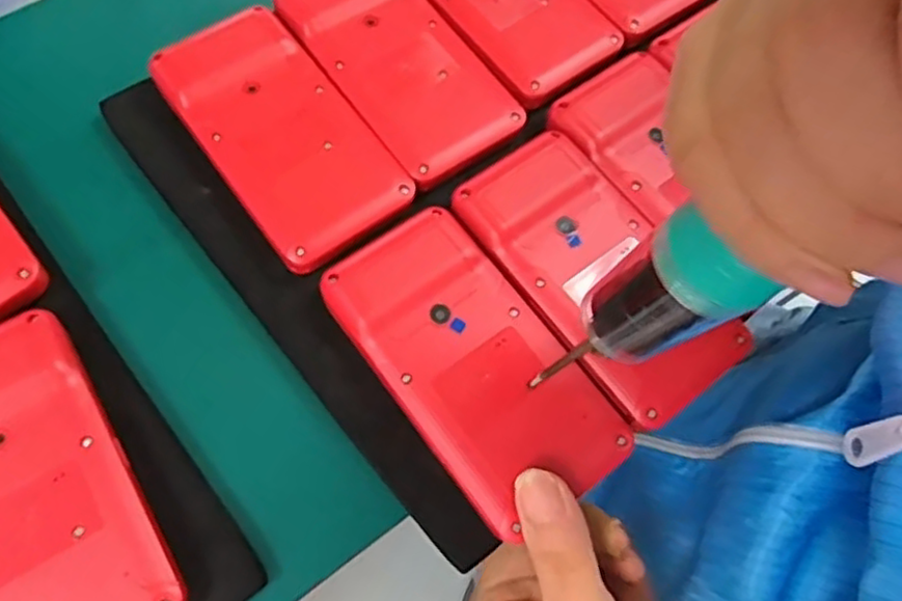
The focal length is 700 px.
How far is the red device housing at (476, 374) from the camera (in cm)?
25.8
